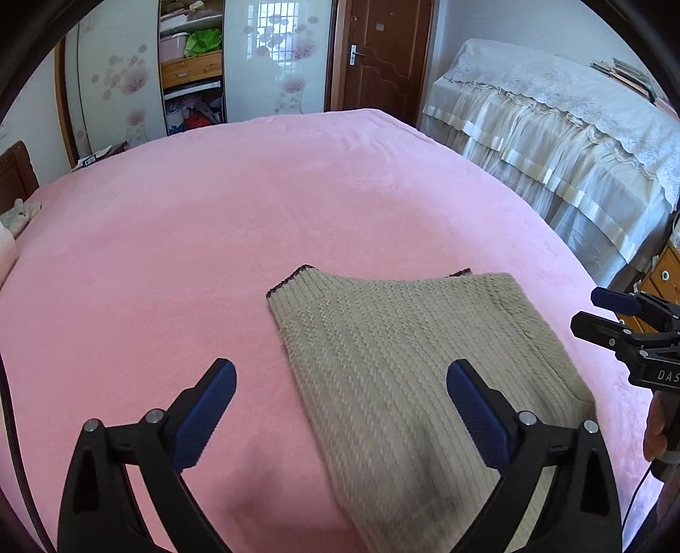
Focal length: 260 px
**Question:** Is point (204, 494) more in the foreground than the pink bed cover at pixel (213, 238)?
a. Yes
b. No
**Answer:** a.

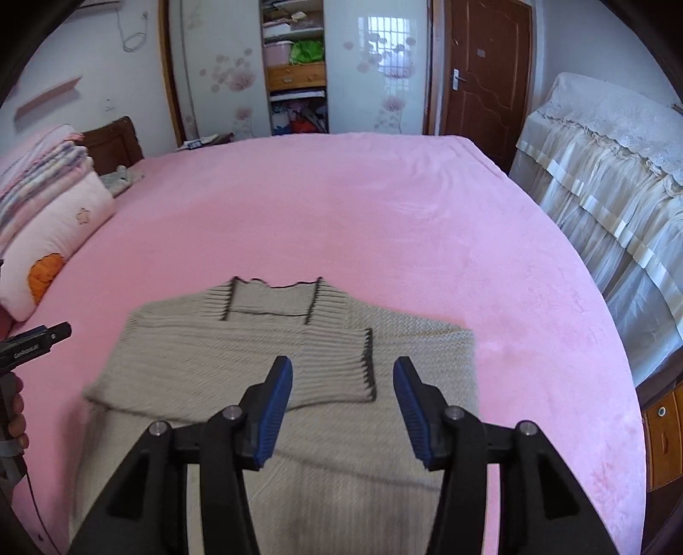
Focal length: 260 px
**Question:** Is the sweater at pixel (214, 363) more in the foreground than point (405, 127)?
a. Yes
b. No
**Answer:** a.

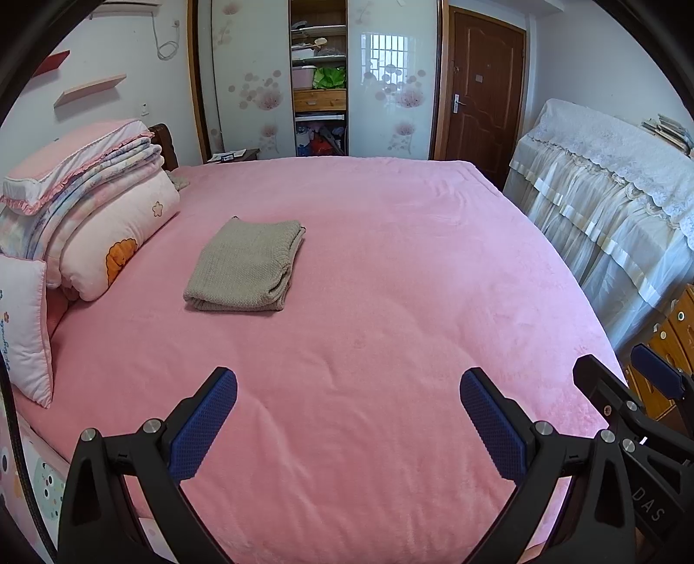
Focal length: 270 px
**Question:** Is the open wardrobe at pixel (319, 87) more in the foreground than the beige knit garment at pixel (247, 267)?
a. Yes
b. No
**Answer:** b.

